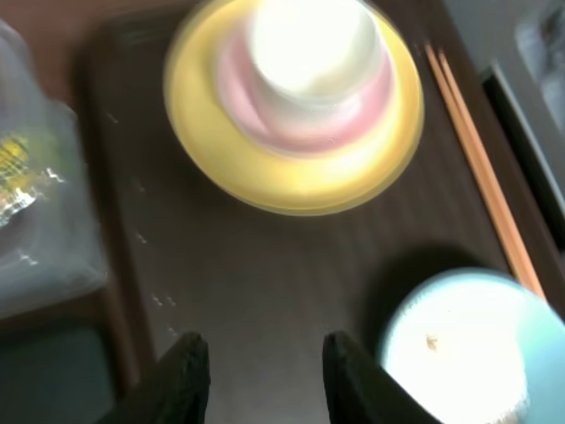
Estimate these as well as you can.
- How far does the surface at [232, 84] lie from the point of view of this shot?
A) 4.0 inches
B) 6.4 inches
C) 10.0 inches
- C
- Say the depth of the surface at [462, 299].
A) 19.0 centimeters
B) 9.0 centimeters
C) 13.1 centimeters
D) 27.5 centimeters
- D
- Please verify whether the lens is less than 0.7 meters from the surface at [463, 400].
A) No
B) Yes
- B
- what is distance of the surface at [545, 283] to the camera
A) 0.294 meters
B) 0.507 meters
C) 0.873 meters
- A
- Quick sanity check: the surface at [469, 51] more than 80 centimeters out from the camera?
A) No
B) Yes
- A
